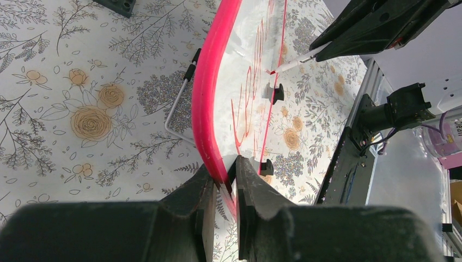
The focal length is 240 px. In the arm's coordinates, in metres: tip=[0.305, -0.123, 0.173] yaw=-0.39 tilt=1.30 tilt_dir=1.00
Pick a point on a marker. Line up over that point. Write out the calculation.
Marker: pixel (303, 58)
Spot straight below the gripper: (155, 191)
Offset right in the image ≈ 0.119 m
Offset up in the image ≈ 0.150 m
Image right, in the arm's axes = (cos(yaw), sin(yaw)) = (cos(-0.39), sin(-0.39)) = (0.925, -0.380)
Image up, in the arm's axes = (-sin(yaw), cos(yaw)) = (0.380, 0.925)
Move = offset right × image right + offset up × image up = 0.119 × (0.925, -0.380) + 0.150 × (0.380, 0.925) = (0.167, 0.094) m
Goal = tip + move = (0.305, -0.123) + (0.167, 0.094) = (0.472, -0.029) m
Length of the move = √(0.167² + 0.094²) = 0.192 m
Lined up already (within 0.02 m)? 0.192 ≥ 0.02, so no
